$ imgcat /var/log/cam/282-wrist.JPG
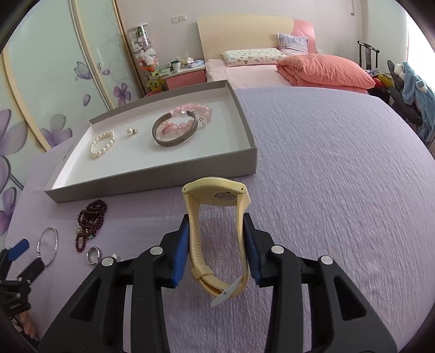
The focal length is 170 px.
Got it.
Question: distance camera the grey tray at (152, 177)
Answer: 16 cm

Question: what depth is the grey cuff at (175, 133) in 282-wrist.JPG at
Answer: 22 cm

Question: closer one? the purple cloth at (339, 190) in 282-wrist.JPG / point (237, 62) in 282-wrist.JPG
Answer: the purple cloth at (339, 190) in 282-wrist.JPG

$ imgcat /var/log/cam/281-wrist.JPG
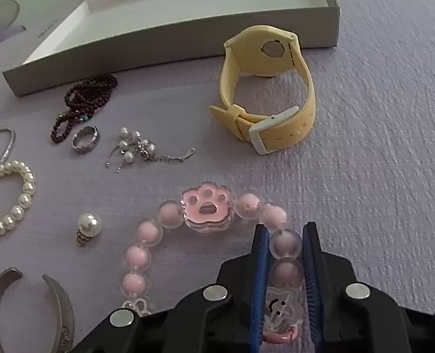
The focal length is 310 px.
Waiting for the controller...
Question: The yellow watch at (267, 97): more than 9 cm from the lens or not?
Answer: yes

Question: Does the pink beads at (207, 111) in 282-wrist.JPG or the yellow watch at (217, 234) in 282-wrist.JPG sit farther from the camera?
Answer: the pink beads

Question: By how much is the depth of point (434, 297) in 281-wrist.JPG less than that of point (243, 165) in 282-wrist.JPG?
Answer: 6 cm

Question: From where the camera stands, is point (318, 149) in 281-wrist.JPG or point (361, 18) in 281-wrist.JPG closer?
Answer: point (318, 149) in 281-wrist.JPG

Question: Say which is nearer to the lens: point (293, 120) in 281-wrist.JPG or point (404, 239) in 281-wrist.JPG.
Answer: point (404, 239) in 281-wrist.JPG

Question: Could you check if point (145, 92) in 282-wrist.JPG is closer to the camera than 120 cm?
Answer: no

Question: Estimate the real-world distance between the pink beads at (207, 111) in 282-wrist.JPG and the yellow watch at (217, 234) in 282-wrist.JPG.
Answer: 19 cm

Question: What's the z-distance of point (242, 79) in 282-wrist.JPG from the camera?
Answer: 115 cm

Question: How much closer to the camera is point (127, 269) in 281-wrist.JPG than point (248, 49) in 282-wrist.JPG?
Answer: 137 cm

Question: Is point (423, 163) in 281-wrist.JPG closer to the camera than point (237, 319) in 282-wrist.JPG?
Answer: no

